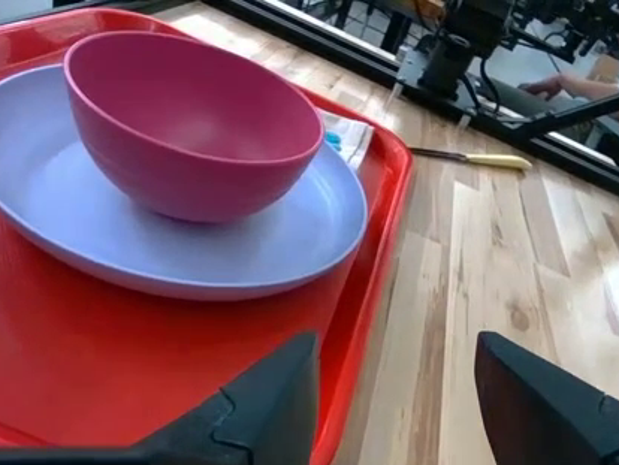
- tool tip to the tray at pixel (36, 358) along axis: 3.8 inches.
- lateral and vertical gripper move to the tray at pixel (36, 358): 6.3 inches left, then 2.2 inches down.
